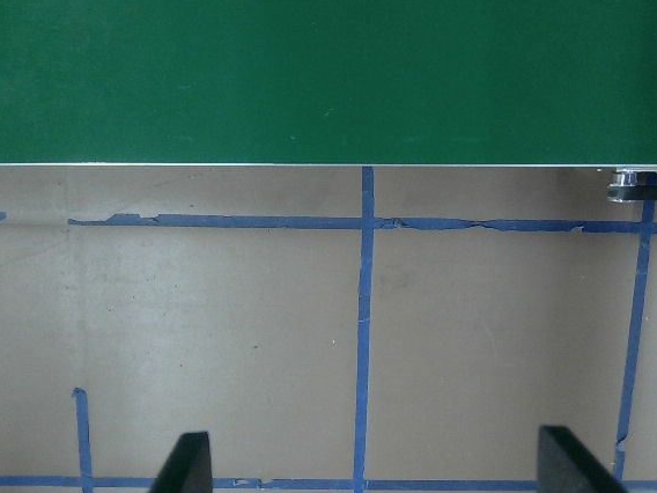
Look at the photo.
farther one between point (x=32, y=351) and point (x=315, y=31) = point (x=32, y=351)
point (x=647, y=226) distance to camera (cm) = 45.4
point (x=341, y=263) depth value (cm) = 45.7
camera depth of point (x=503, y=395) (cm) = 47.6
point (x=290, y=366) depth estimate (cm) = 47.1
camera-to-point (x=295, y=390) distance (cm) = 47.4
